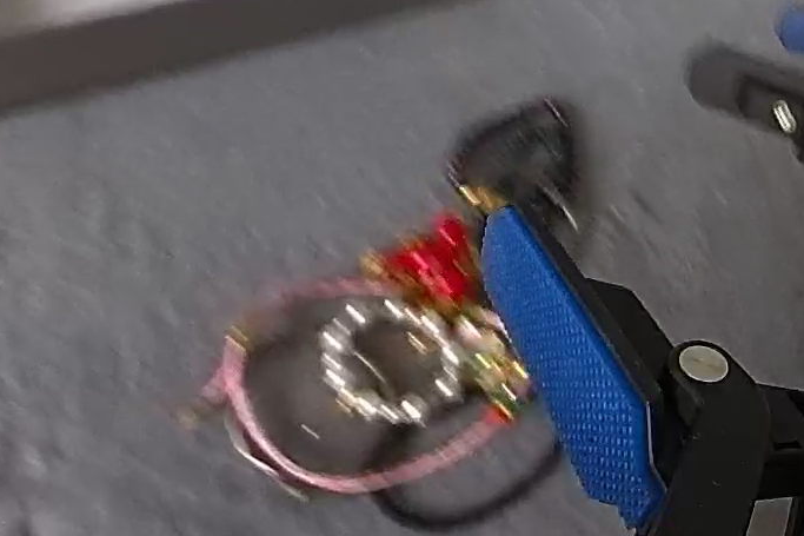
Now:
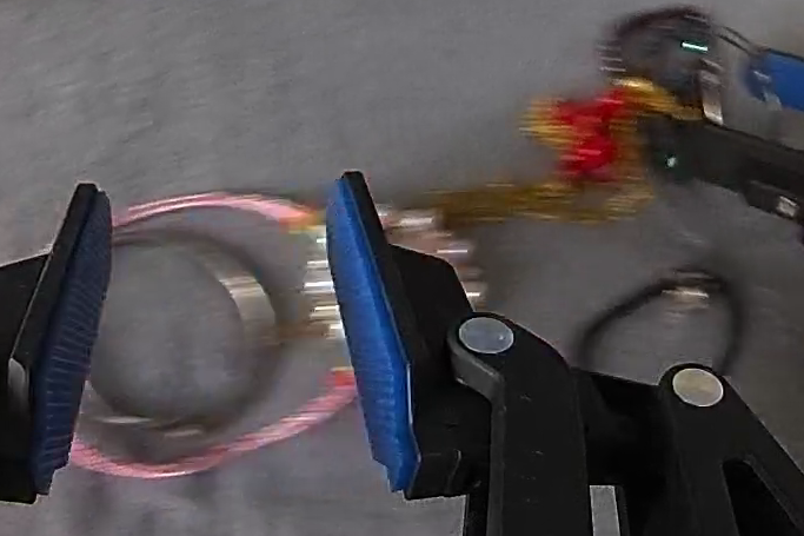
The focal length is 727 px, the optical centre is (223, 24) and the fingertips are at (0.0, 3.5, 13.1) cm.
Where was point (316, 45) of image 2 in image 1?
[159, 178]
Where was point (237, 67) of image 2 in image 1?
[84, 200]
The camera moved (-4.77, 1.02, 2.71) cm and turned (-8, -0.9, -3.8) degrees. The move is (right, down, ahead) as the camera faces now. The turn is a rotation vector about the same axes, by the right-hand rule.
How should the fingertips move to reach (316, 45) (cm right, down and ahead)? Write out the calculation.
Match in image 1: (159, 178)
Lens distortion: small
With the camera's turn undone = (159, 178) rotated by (8, 0.9, 3.8) degrees = (165, 70)
Shift in x = 165 − 316 = -151 px
Pixels from centre = 165 − 223 = -58 px
Depth = (focal length × move right − pixels from centre × move ahead) / shift = (727 × (-4.77) − (-58) × 2.71) / (-151) = (-3467.79 − (-157.18)) / (-151) = -3310.61 / (-151) = 21.9 cm
Right of the camera = (x − centre x) × depth / focal length = (316 − 223) × 21.9 / 727 = 2.8 cm
Down from the camera = (y − centre y) × depth / focal length = (45 − 24) × 21.9 / 727 = 0.6 cm
From the fingertips = (right, down, depth) − fingertips = (2.8, 0.6, 21.9) − (0.0, 3.5, 13.1) = (2.8, -2.9, 8.8) cm
If I closed now, would that point be between the fingertips? no
